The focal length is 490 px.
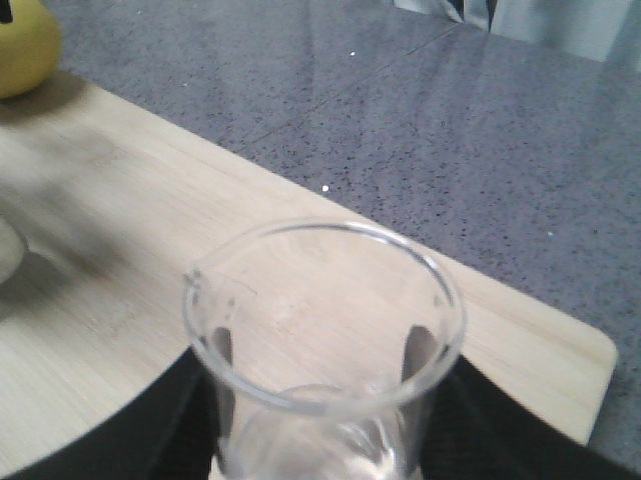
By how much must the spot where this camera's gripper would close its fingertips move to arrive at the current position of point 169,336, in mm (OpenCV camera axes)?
(-54, 5, 54)

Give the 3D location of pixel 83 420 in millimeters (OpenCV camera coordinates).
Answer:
(-71, 57, 147)

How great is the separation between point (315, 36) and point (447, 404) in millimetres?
416

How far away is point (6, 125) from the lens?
0.271 m

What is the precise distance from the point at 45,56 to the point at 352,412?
0.983 ft

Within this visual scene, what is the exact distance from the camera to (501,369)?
165 mm

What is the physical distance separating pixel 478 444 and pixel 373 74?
0.353m

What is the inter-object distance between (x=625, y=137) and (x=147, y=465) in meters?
0.355

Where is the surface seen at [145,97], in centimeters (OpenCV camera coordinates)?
(-12.5, -9.3, 34.7)

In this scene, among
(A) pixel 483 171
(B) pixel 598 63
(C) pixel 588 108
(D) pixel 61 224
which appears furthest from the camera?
(B) pixel 598 63

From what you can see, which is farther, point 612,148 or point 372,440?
point 612,148

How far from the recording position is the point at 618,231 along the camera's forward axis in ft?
0.826

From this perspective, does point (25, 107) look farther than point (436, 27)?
No

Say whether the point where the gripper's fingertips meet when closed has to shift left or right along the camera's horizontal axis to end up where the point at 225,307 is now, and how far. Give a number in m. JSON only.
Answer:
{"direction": "left", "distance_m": 0.021}

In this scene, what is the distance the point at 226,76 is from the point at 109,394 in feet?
0.919

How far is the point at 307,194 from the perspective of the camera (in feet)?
0.773

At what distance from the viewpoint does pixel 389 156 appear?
0.300m

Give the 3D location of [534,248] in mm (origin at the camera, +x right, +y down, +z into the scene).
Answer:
(102, 9, 240)

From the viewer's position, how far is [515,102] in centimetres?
36.1

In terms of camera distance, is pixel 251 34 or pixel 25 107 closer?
pixel 25 107

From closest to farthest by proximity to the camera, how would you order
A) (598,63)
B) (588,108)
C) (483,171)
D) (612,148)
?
1. (483,171)
2. (612,148)
3. (588,108)
4. (598,63)

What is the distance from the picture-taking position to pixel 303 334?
112 millimetres

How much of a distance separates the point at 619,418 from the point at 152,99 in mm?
322

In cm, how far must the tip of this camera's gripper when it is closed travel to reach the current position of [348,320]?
1.6

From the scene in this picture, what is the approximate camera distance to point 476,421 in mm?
76

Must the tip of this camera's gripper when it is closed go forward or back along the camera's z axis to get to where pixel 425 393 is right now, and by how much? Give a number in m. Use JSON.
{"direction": "back", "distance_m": 0.023}

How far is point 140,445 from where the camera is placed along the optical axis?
70 millimetres
